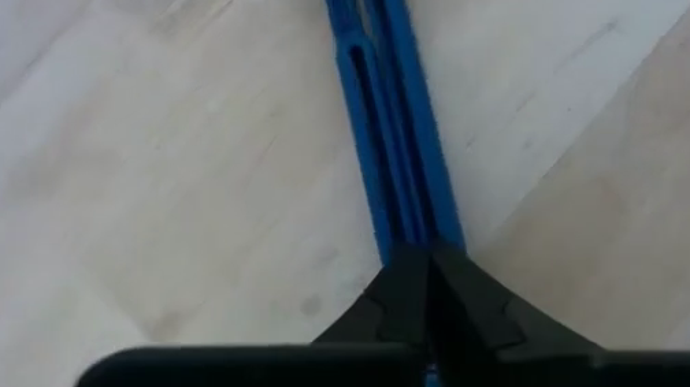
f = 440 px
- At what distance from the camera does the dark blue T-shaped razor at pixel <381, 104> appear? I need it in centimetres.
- About 11.2 centimetres from the camera.
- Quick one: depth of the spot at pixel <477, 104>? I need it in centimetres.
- I'd say 11.1 centimetres.
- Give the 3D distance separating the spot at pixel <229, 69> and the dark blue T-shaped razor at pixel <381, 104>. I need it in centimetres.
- Just about 4.6 centimetres.
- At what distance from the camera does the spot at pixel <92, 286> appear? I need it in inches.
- Estimated at 5.3 inches.
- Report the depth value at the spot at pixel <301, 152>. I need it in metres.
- I'd say 0.121 metres.
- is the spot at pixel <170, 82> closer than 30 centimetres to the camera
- yep
